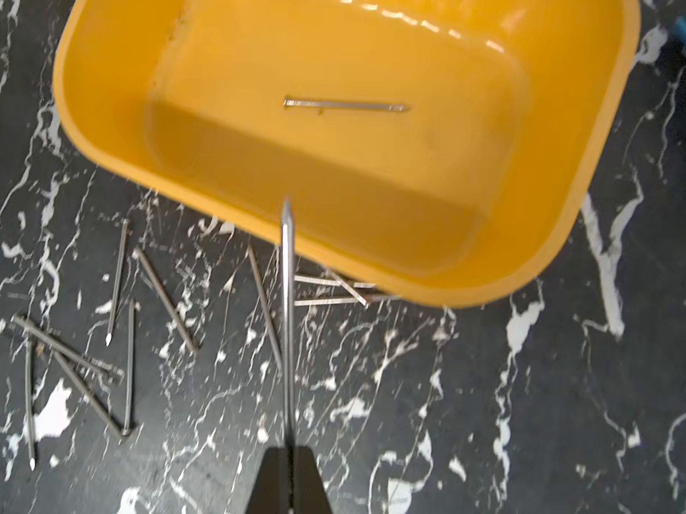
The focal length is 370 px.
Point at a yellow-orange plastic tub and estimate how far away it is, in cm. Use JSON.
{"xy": [472, 21], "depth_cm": 20.7}
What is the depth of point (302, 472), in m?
0.082
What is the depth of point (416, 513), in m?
0.198
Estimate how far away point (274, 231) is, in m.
0.158
